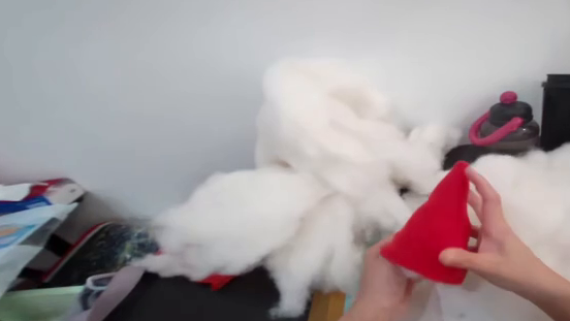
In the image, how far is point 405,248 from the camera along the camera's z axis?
0.953 feet

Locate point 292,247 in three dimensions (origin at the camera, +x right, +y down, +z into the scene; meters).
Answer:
(0.011, 0.144, 0.421)

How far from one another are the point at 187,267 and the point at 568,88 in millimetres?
675

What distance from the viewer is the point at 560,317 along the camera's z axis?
0.692ft

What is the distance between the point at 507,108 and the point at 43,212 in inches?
40.03

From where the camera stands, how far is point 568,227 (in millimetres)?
280

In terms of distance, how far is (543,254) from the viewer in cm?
28.2

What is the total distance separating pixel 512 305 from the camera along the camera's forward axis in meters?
0.29

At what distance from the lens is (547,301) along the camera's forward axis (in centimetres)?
21.4

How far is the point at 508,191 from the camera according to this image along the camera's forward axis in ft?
1.01

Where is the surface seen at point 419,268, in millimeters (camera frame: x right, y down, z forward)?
(120, 133, 277)

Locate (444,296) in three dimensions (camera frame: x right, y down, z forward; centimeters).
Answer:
(17.7, 21.0, 33.7)

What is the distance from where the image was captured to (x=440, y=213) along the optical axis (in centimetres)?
28.4

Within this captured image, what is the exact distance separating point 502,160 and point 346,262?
25.2 centimetres

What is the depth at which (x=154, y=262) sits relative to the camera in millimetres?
547
